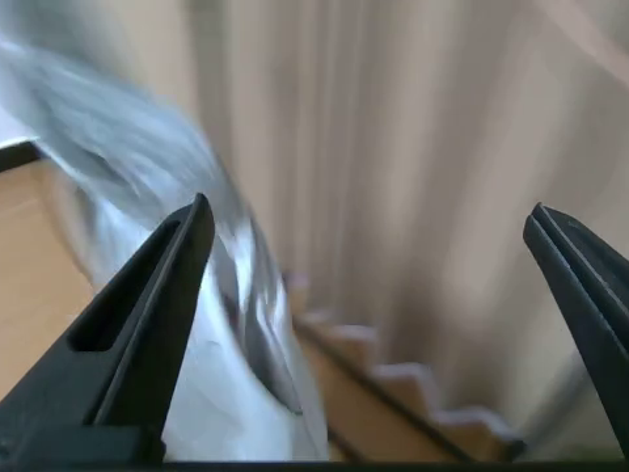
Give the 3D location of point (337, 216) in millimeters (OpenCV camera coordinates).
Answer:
(57, -45, 1025)

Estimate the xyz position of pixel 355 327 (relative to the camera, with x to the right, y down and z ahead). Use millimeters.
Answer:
(112, 243, 1137)

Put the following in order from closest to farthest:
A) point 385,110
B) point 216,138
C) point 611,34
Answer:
point 611,34 → point 385,110 → point 216,138

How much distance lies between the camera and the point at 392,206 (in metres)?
0.872

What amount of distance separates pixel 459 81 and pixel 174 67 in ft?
2.259

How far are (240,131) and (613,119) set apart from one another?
77.3cm

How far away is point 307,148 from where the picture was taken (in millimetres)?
907

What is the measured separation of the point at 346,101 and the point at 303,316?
59.4cm

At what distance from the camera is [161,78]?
41.92 inches

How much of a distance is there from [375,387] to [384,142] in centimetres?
59.0

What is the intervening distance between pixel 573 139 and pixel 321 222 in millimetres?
572

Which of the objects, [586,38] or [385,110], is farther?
[385,110]

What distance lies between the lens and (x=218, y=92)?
97.6 centimetres

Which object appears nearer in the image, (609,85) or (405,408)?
(609,85)

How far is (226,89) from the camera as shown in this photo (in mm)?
976

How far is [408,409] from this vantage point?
981 mm

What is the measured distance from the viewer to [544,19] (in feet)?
1.691

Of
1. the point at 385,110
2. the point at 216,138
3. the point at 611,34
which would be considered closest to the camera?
the point at 611,34

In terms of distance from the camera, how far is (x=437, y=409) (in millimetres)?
979

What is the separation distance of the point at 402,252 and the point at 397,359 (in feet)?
0.980

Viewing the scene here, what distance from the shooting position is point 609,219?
0.627 meters

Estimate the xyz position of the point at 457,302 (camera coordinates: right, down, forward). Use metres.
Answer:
(0.307, 0.141, 0.894)
